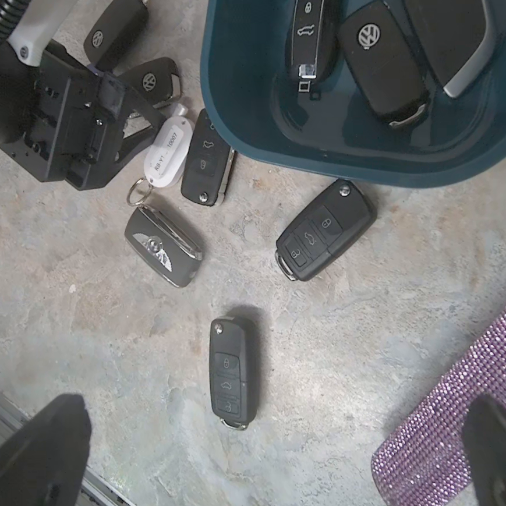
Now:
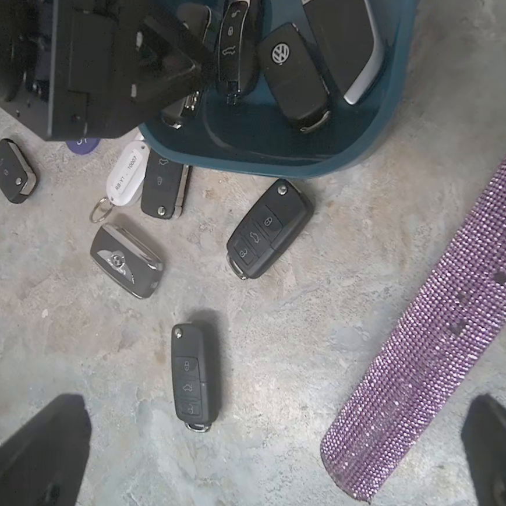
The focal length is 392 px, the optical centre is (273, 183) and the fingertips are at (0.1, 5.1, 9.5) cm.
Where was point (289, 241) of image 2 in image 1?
[347, 246]
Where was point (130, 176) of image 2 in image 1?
[170, 155]
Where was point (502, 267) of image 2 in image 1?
out of view
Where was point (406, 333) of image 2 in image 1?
[483, 366]
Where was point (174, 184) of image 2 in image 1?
[219, 170]
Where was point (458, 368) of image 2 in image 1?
out of view
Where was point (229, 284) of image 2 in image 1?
[274, 282]
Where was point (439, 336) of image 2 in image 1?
out of view
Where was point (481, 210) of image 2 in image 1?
out of view
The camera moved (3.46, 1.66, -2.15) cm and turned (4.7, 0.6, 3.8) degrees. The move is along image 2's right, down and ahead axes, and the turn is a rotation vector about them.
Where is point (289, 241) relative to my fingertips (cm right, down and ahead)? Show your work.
Same point in image 1: (347, 246)
Lens distortion: small
Corrected for the turn = (347, 246) rotated by (-4.7, -0.6, -3.8) degrees = (349, 274)
Parallax in x = 349 - 289 = 60 px
Pixels from centre = 349 - 273 = 76 px
Depth = (focal length · move right - pixels from centre · move ahead) / parallax = (392 · 3.46 - 76 · (-2.15)) / 60 = (1356.32 - (-163.4)) / 60 = 1519.72 / 60 = 25.3 cm
Right of the camera ≈ 1.0 cm
Down from the camera ≈ 3.5 cm
Offset = (right, down, depth) - fingertips = (1.0, 3.5, 25.3) - (0.1, 5.1, 9.5) = (0.9, -1.6, 15.8) cm
Would the fingertips close on that exact spot? no
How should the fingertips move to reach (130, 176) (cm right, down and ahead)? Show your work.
Same point in image 1: (170, 155)
Lens distortion: small
Corrected for the turn = (170, 155) rotated by (-4.7, -0.6, -3.8) degrees = (165, 194)
Parallax in x = 165 - 130 = 35 px
Pixels from centre = 165 - 273 = -108 px
Depth = (focal length · move right - pixels from centre · move ahead) / parallax = (392 · 3.46 - (-108) · (-2.15)) / 35 = (1356.32 - 232.2) / 35 = 1124.12 / 35 = 32.1 cm
Right of the camera = (x - centre x) · depth / focal length = (130 - 273) · 32.1 / 392 = -11.7 cm
Down from the camera = (y - centre y) · depth / focal length = (176 - 183) · 32.1 / 392 = -0.6 cm
Offset = (right, down, depth) - fingertips = (-11.7, -0.6, 32.1) - (0.1, 5.1, 9.5) = (-11.8, -5.7, 22.6) cm
Would the fingertips close on that exact spot? no
